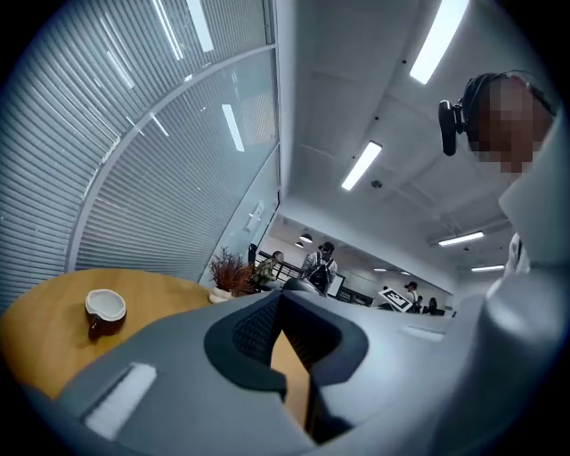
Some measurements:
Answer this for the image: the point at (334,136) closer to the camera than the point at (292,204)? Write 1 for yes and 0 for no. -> 1
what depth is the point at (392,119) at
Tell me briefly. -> That's 1.3 m.
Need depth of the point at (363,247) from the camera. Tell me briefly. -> I'd say 3.2 m.
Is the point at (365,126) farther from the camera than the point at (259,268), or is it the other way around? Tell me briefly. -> The point at (259,268) is the farther one.
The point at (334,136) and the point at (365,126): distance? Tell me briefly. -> Estimated: 0.6 m.
